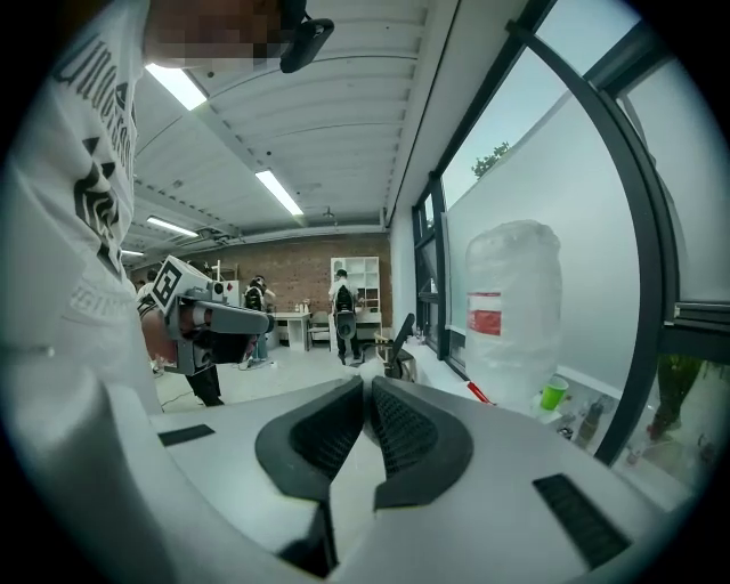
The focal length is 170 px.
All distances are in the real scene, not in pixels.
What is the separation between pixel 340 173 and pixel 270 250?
252.6 cm

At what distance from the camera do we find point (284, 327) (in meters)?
3.504

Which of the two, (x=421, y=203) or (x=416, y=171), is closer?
(x=416, y=171)

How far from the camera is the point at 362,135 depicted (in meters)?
1.469

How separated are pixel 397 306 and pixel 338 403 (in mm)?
2993

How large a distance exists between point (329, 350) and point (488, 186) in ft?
11.151

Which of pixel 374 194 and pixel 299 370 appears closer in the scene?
pixel 299 370

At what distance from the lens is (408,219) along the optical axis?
2.687 meters

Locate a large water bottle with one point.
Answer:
[513, 302]

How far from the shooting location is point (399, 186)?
214.0 cm

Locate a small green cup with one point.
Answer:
[553,394]

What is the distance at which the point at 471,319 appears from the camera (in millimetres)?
415

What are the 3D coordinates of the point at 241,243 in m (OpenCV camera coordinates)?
(-3.078, -1.227, 3.509)

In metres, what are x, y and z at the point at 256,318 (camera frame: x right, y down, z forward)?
(-0.146, 0.032, 0.198)

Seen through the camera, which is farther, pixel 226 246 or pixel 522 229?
pixel 226 246

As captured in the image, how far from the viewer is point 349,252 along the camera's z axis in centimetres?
364.6

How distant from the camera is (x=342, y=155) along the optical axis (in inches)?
69.65

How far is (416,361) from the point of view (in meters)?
1.831

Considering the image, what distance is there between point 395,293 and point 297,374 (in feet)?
7.011
